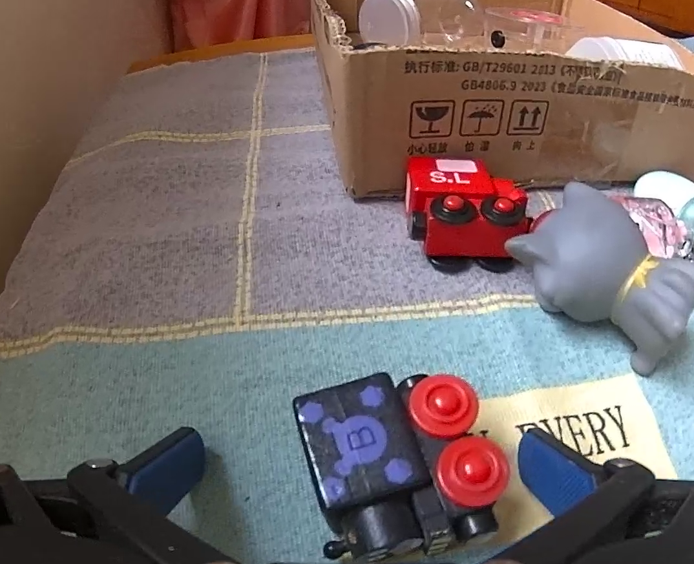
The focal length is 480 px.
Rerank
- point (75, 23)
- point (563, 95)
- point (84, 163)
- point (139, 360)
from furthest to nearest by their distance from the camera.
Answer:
1. point (75, 23)
2. point (84, 163)
3. point (563, 95)
4. point (139, 360)

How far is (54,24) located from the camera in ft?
1.142

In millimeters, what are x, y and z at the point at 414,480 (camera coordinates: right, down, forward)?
(17, 50, 113)

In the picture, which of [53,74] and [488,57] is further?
[53,74]

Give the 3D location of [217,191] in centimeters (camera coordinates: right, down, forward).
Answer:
(-6.7, -4.7, 24.1)

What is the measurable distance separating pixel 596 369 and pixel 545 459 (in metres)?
0.069

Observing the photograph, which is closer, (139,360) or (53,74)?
(139,360)

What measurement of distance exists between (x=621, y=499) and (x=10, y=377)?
210 mm

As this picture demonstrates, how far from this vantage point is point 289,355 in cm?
17.2

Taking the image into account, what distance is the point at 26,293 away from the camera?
189mm

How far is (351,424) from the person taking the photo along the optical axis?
0.124 meters

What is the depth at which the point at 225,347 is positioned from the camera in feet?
0.571

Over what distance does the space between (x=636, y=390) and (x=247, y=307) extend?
0.156m

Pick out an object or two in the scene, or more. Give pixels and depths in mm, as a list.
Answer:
- cardboard box (529, 105): 202 mm
- red toy train (461, 215): 184 mm

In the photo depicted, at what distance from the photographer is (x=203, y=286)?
0.638 ft

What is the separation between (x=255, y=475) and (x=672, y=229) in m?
0.206

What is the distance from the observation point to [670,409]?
0.149 meters

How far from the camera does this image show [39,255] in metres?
0.207
